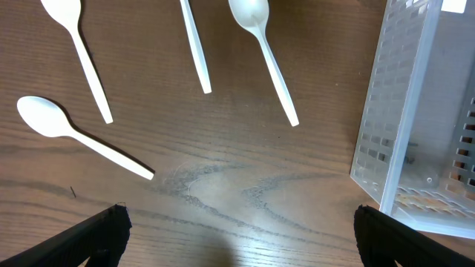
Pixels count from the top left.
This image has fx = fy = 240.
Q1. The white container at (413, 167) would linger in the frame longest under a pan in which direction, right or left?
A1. right

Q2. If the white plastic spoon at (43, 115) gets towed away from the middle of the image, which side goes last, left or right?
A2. right

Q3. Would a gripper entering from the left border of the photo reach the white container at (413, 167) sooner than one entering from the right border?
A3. no

